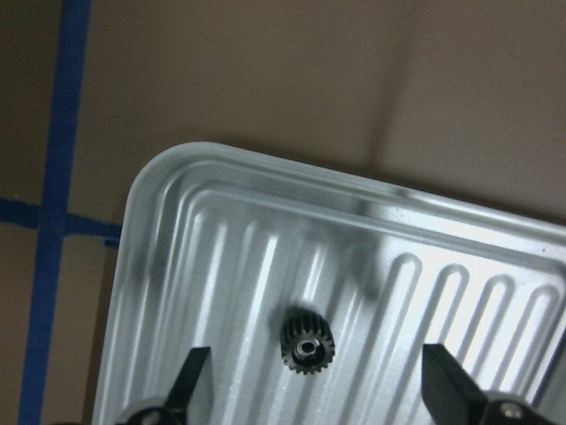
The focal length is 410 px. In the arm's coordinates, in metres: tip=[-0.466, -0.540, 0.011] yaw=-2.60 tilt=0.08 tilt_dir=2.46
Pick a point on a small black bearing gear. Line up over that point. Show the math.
Small black bearing gear: pixel (307, 343)
Going straight down, the gripper lands at: (314, 359)
Gap right in the picture ≈ -0.003 m
Gap up in the picture ≈ 0.005 m
Picture right, in the arm's axes = (cos(yaw), sin(yaw)) = (cos(-2.60), sin(-2.60)) = (-0.857, -0.516)
Picture up, in the arm's axes = (-sin(yaw), cos(yaw)) = (0.516, -0.857)
Move = gap right × picture right + gap up × picture up = -0.003 × (-0.857, -0.516) + 0.005 × (0.516, -0.857) = (0.005, -0.003) m
Target = tip + move = (-0.466, -0.540) + (0.005, -0.003) = (-0.461, -0.543) m
Length of the move = √(0.005² + (-0.003)²) = 0.006 m
Lined up to begin with (within 0.02 m)? 0.006 < 0.02, so yes
